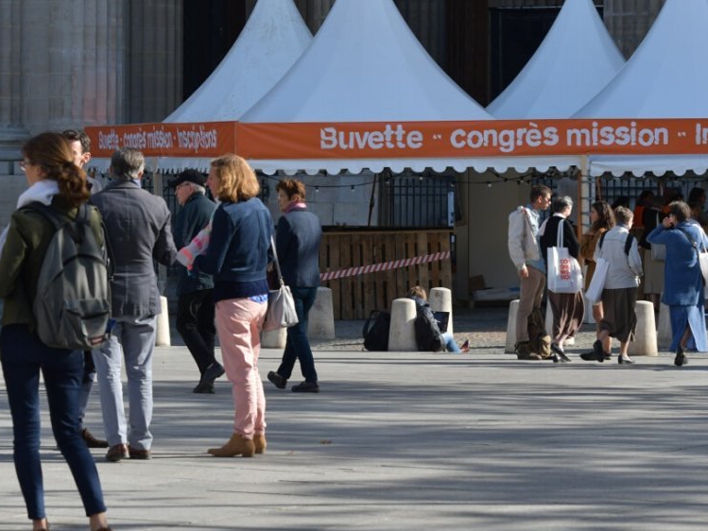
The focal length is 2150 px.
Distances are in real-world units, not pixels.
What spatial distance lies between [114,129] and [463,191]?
17.3 ft

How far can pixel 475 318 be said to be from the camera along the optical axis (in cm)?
2701

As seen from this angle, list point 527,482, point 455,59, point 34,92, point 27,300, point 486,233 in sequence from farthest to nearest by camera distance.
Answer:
point 455,59 > point 34,92 > point 486,233 > point 527,482 > point 27,300

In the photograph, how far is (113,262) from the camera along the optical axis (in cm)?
1225

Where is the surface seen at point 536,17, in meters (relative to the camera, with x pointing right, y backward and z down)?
(2.95, -34.62, -4.01)

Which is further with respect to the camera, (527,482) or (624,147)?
(624,147)

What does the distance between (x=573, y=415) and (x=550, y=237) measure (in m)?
5.69

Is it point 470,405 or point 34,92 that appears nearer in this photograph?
point 470,405

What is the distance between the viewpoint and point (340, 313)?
26718mm

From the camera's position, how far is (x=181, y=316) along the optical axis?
54.2ft

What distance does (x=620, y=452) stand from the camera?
510 inches

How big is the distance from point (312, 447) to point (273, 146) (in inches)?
426

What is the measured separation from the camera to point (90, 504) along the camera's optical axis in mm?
9413

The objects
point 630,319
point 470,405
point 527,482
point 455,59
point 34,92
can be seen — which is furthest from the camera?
point 455,59

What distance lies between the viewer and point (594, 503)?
10771mm

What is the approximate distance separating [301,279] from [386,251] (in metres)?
9.80

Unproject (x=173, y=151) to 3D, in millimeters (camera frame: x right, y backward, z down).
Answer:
(-2142, -25437, -1351)

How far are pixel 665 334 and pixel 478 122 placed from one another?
3119 millimetres

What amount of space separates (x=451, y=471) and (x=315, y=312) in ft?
37.7

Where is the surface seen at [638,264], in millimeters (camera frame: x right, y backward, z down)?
(2756, -20779, -14)

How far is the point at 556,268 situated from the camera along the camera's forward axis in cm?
2075

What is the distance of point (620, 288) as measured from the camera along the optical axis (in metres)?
20.8

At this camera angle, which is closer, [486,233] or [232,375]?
[232,375]
